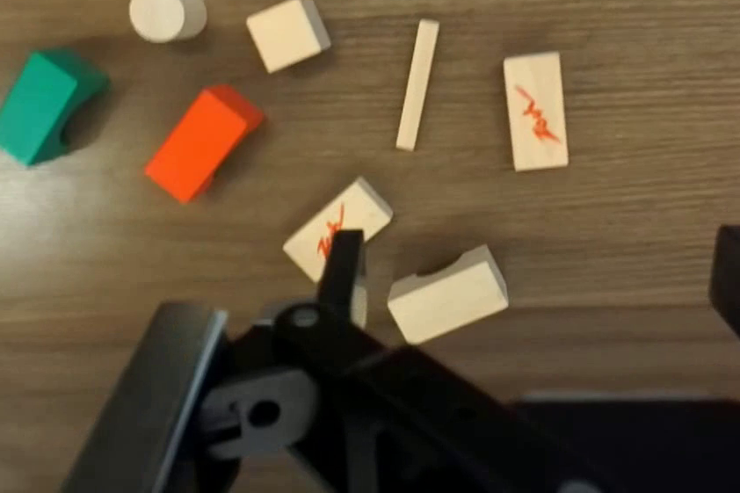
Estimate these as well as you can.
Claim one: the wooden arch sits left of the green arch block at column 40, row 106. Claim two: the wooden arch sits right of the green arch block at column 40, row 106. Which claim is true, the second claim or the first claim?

The second claim.

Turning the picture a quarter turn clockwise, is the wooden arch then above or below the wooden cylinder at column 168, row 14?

Below.

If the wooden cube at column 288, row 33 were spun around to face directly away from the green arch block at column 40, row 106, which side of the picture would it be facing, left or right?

Right.

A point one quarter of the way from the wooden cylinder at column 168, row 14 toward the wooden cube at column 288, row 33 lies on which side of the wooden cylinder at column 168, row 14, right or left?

Right.

